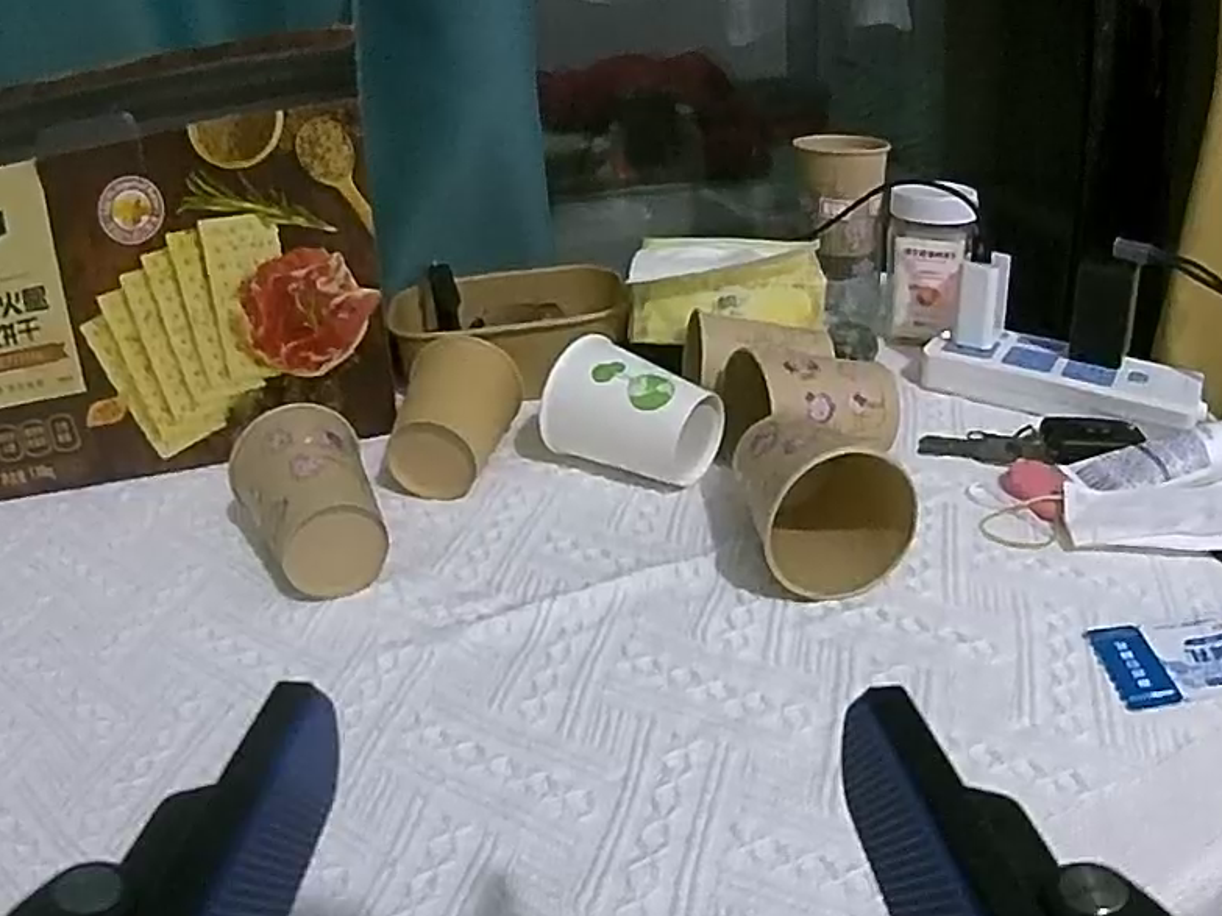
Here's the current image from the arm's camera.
The cracker box at (131, 256) lies at roughly 53.5 centimetres from the camera.
The brown cup at (461, 397) measures 6.1 centimetres across.
